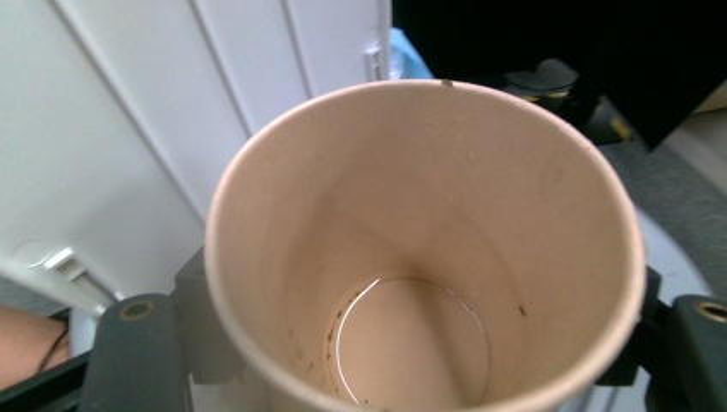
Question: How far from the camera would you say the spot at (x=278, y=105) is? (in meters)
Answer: roughly 0.151 m

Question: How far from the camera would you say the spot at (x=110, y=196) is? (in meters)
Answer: roughly 0.114 m

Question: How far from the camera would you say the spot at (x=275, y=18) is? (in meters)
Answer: roughly 0.134 m

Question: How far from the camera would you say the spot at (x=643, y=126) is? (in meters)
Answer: roughly 1.238 m

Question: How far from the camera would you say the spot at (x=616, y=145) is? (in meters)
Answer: roughly 1.471 m

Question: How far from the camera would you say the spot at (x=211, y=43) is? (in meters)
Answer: roughly 0.121 m

